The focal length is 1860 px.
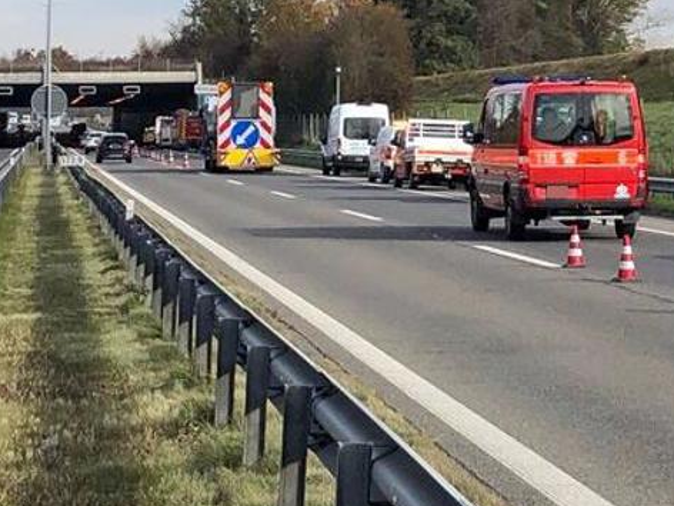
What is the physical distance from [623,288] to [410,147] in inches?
1162

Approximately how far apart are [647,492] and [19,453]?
2.95 meters

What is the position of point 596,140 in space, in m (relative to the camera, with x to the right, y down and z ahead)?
(3.59, -1.55, 25.55)

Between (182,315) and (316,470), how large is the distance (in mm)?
3995

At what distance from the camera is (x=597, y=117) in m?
25.7

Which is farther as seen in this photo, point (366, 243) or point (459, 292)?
point (366, 243)

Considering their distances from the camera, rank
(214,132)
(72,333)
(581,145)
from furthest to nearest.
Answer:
(214,132)
(581,145)
(72,333)

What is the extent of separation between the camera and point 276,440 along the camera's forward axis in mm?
9063

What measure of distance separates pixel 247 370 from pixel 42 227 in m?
18.8

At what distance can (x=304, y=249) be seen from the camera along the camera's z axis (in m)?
23.8

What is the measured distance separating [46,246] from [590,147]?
24.8 feet

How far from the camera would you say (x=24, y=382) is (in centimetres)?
1126

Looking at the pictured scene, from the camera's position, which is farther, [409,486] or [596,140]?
[596,140]

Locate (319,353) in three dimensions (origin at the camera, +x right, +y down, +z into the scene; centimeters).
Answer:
(-12, 70, 1303)

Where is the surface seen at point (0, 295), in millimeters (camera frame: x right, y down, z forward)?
(-2936, 365, 16552)

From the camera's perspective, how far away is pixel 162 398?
10388 mm

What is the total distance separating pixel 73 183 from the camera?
43046mm

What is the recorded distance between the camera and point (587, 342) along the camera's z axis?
13.7 meters

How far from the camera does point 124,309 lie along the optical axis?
1514 centimetres

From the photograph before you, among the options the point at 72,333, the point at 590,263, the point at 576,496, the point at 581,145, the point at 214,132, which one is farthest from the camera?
the point at 214,132

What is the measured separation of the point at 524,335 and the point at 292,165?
60.2 meters

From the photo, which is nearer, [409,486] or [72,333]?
[409,486]

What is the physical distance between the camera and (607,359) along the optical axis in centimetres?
1269
